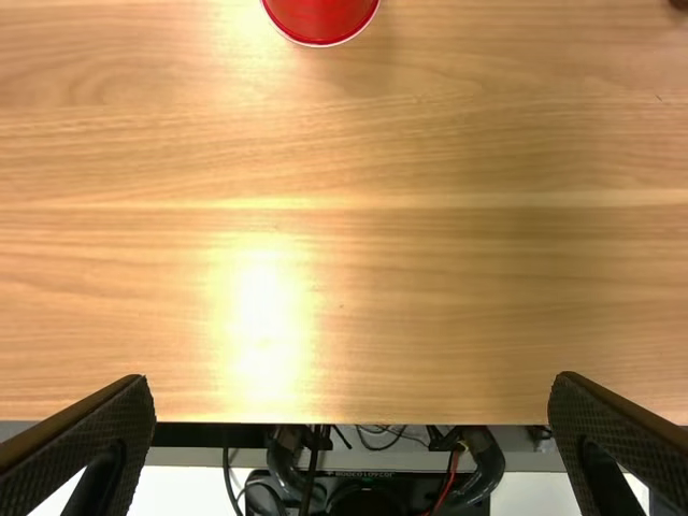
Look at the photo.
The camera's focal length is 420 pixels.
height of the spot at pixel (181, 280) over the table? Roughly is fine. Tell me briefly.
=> The spot at pixel (181, 280) is 0 centimeters above the table.
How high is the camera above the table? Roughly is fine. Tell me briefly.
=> The camera is 33 centimeters above the table.
